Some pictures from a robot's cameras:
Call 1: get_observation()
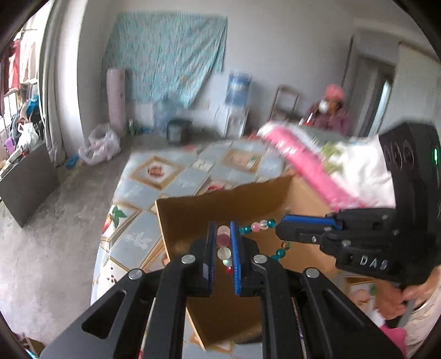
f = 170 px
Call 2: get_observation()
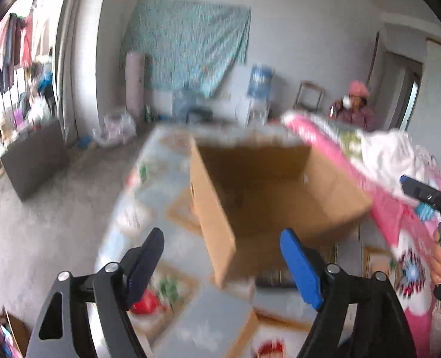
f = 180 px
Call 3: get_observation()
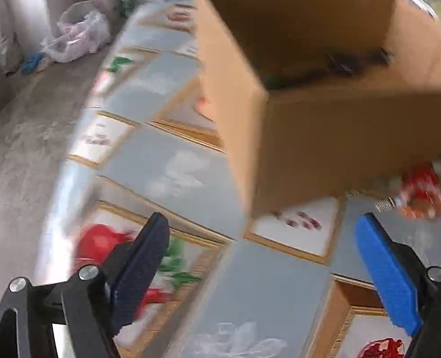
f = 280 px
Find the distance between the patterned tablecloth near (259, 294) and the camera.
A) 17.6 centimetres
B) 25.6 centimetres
A
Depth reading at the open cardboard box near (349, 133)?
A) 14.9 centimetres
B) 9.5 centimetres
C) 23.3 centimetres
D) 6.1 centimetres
A
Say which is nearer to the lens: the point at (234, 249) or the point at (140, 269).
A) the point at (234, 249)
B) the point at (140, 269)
B
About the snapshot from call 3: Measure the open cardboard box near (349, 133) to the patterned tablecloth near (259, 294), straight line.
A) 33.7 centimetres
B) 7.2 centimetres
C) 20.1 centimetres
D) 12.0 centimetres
D
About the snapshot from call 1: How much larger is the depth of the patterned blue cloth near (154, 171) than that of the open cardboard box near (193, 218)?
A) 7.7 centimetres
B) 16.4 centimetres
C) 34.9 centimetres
B
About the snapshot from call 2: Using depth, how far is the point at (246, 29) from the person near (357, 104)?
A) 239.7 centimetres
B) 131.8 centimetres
B
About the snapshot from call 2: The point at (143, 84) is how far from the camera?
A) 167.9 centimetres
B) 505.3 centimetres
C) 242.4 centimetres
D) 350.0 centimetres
A
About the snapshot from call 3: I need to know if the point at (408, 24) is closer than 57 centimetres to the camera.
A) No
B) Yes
B
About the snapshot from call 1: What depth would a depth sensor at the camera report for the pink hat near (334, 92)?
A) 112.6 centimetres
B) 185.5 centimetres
A
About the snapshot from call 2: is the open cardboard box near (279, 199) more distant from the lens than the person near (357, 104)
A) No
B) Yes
A
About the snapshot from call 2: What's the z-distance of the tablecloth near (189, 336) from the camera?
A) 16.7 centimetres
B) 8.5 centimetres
A
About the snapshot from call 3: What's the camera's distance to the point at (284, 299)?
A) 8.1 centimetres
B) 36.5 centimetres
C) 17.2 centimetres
C
